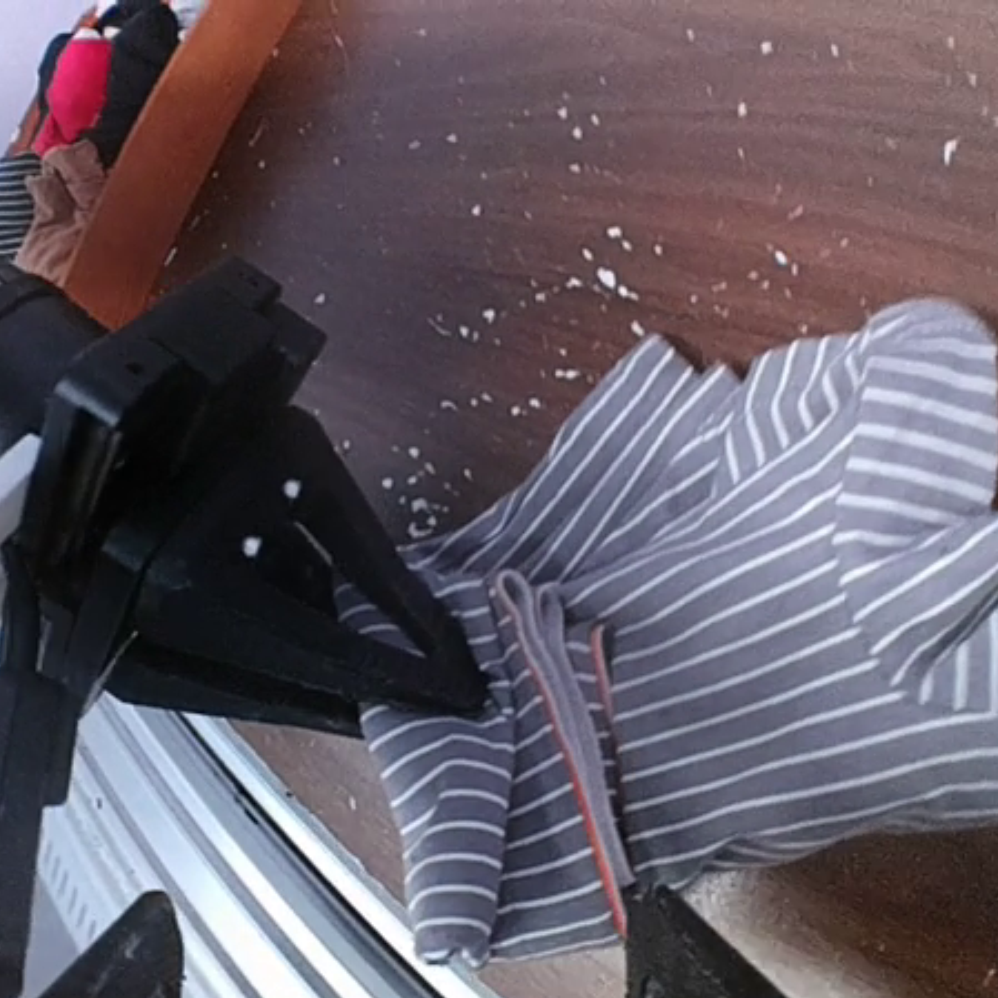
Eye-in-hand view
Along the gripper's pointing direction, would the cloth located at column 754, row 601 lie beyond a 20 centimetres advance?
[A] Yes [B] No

B

